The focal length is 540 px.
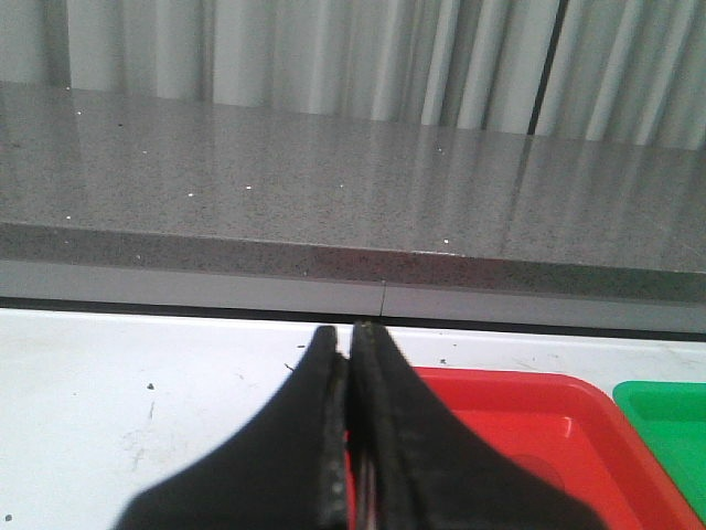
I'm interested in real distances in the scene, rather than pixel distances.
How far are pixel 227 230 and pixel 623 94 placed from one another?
100.5 cm

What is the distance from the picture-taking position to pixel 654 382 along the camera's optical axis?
20.08 inches

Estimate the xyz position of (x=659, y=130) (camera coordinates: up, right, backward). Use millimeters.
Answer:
(250, 695, -1244)

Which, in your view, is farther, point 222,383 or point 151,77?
point 151,77

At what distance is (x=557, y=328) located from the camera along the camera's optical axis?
0.63 metres

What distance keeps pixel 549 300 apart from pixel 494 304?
0.06 metres

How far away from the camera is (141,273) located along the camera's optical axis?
0.56m

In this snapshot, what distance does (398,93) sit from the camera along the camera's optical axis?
1.16 meters

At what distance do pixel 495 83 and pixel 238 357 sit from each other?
902 millimetres

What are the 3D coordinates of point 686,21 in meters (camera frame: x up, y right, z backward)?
(0.448, 0.681, -1.115)

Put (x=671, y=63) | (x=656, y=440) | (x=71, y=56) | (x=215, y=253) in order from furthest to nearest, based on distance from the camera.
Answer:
(x=671, y=63), (x=71, y=56), (x=215, y=253), (x=656, y=440)

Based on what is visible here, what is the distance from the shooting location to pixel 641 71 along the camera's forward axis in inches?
46.29

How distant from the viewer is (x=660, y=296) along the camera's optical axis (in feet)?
2.00

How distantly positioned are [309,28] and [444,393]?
834 mm

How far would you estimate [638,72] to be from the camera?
1.18m

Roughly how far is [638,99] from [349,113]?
0.64 m

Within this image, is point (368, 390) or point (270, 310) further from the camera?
point (270, 310)

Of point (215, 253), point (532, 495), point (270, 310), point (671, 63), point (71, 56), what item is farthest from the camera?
point (671, 63)

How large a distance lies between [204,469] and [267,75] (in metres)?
1.15

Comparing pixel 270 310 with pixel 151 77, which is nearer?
pixel 270 310

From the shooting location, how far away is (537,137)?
1191 millimetres

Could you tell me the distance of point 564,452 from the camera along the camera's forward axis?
0.46 meters

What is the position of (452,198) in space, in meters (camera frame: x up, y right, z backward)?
(0.058, 0.136, -0.743)
